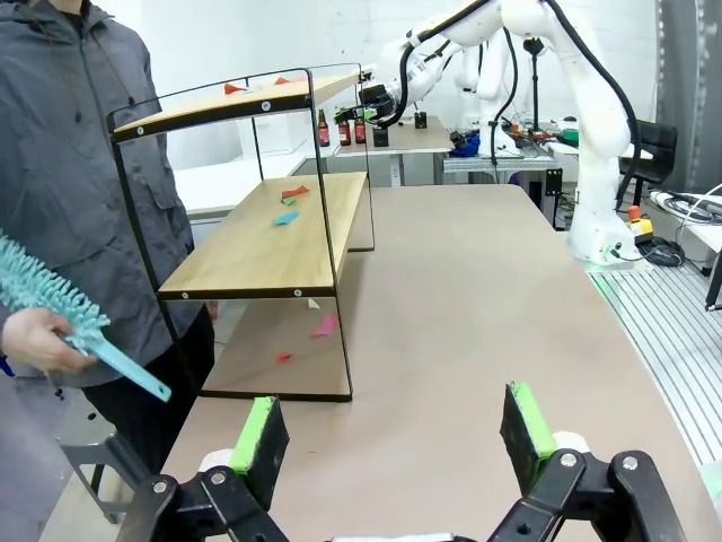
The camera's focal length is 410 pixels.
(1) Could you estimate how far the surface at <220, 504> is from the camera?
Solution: Around 0.081 m.
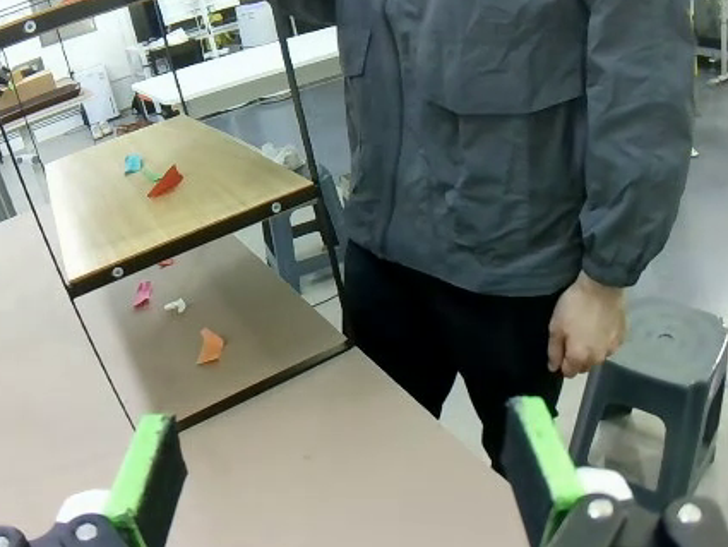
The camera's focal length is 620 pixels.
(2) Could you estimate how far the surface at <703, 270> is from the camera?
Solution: Around 1.890 m.
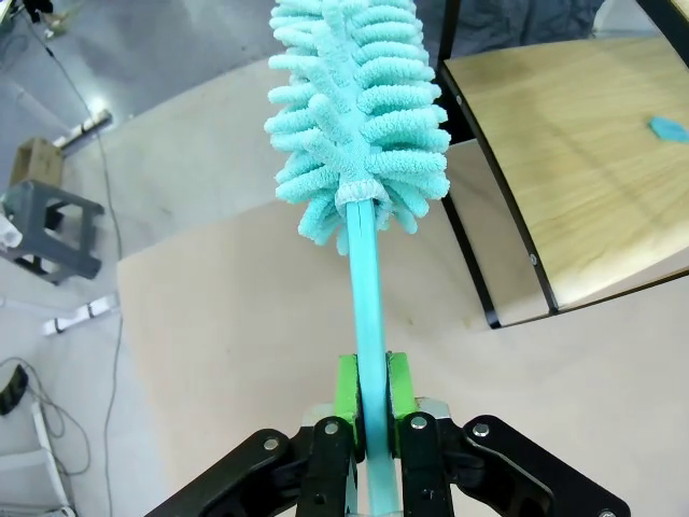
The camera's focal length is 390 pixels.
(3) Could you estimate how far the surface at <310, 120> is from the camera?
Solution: Around 0.131 m.
